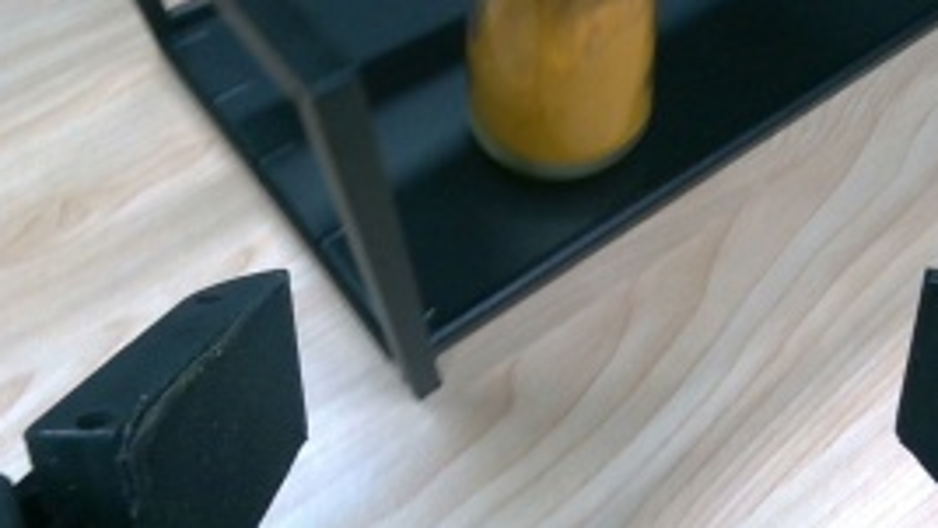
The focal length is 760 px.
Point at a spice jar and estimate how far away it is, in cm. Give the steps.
Position in the image: (565, 36)
Edge pixels: (470, 31), (652, 35)
Span in pixels = sqrt((652 - 470)^2 + (35 - 31)^2) = 182 px
Real span: about 6.2 cm
Distance from the camera = focal length * real span / span in pixels = 760 * 6.2 / 182 = 25.9 cm
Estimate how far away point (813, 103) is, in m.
0.313
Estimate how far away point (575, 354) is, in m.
0.252
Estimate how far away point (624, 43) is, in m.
0.255
